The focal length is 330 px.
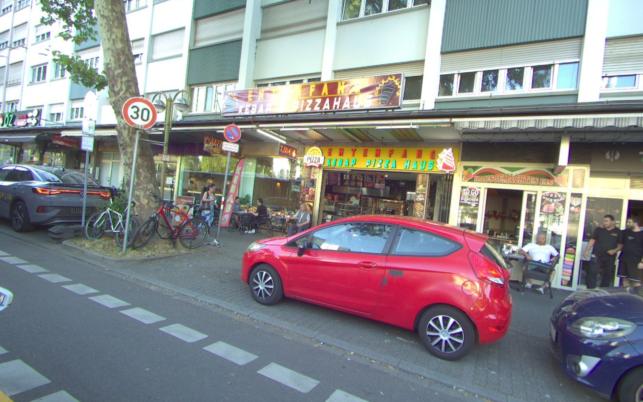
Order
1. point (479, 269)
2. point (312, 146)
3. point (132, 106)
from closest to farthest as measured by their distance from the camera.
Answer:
point (479, 269), point (132, 106), point (312, 146)

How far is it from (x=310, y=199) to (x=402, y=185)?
20.4 ft

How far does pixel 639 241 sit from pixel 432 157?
15.4ft

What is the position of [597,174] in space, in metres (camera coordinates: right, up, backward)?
(6.75, 0.85, -8.12)

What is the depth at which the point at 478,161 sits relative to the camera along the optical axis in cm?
877

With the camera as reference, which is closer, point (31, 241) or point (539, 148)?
point (31, 241)

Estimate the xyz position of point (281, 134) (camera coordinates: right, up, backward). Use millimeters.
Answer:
(-1376, 2385, -10861)

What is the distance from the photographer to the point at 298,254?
4507 millimetres

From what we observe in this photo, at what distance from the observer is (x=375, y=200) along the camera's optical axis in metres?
16.1

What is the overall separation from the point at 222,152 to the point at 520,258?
32.4 ft

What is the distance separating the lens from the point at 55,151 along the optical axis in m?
20.8

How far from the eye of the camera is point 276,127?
31.2 ft

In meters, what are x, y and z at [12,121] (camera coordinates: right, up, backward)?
(-18.57, 5.09, -19.76)

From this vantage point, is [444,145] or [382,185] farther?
[382,185]

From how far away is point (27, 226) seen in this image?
7777 millimetres

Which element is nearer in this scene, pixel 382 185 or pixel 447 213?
pixel 447 213

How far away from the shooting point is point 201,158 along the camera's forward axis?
54.2ft

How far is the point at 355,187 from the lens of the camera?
590 inches

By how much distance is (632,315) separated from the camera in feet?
9.84

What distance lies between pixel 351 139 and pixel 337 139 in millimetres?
476

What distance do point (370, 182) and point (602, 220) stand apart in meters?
7.67

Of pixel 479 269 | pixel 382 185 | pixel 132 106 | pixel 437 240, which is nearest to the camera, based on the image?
pixel 479 269

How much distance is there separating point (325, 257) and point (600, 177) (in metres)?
7.85
